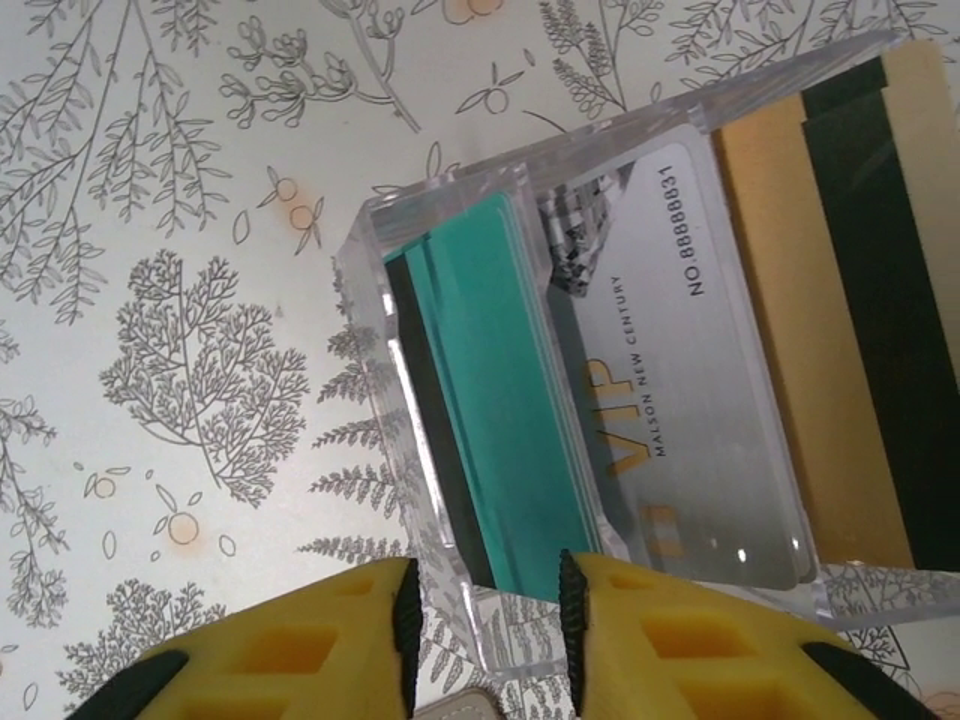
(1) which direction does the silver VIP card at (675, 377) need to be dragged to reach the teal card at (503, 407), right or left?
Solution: left
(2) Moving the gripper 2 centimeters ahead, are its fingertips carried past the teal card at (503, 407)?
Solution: No.
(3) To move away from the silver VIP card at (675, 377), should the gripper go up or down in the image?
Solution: down
